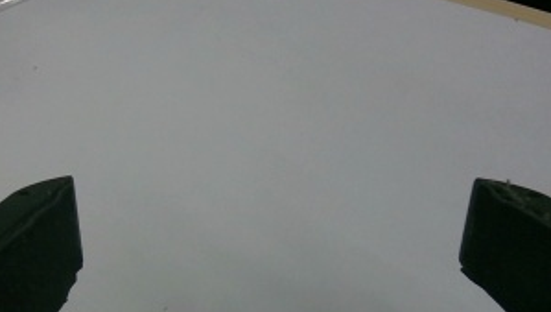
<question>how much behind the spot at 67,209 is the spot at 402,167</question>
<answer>Around 16.1 centimetres deeper.</answer>
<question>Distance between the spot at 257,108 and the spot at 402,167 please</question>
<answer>Around 9.5 centimetres.</answer>
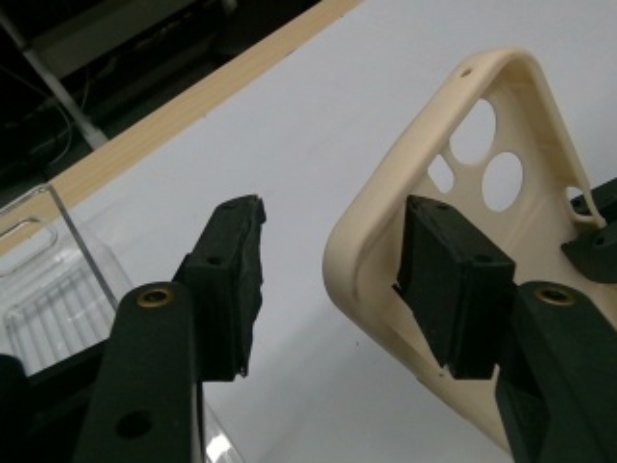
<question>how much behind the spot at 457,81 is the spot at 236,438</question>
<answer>Around 12.0 centimetres deeper.</answer>
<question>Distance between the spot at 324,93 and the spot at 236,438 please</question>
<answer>Around 30.8 centimetres.</answer>
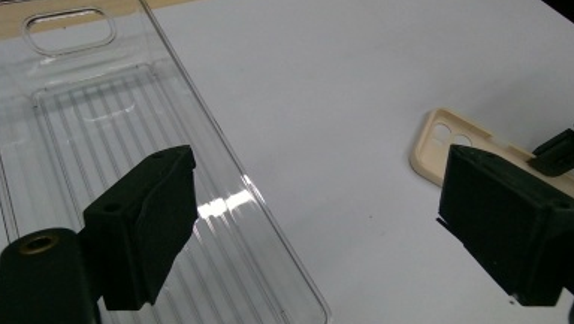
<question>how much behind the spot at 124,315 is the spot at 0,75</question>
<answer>Around 7.1 centimetres deeper.</answer>
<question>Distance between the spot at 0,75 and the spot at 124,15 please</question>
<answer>Around 11.0 centimetres.</answer>
